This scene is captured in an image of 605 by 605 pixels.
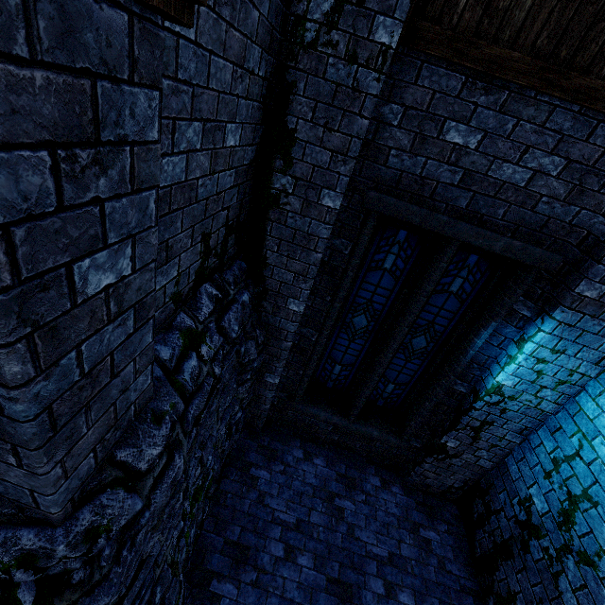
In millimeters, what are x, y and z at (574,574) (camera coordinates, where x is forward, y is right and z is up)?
(3455, 3104, -3104)

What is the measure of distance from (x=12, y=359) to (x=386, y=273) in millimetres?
4087

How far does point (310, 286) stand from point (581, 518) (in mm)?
4246

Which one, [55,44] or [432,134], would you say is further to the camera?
[432,134]

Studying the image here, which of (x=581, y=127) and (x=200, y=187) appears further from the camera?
(x=581, y=127)

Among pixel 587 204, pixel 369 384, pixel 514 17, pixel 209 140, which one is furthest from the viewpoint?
pixel 369 384

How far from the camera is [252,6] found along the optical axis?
7.28ft

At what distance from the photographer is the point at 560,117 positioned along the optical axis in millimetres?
2926

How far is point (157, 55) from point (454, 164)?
3.13 metres

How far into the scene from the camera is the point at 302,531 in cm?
456

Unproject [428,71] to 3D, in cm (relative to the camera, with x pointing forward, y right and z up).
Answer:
(294, 123, 225)

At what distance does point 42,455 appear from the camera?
123 cm

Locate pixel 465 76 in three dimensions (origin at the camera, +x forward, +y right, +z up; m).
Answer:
(2.91, 1.57, 2.18)

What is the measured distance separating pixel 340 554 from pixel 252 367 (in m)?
3.06

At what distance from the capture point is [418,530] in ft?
16.5

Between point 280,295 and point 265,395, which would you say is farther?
point 265,395

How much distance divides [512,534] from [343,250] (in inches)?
187

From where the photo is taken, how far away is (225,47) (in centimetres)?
205

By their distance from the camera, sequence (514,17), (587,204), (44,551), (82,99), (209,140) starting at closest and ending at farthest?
(82,99) → (44,551) → (209,140) → (514,17) → (587,204)

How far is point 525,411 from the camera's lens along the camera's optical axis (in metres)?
4.34

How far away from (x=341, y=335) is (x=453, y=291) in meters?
1.81

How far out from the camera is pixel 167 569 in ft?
9.14

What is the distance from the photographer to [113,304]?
1349 millimetres
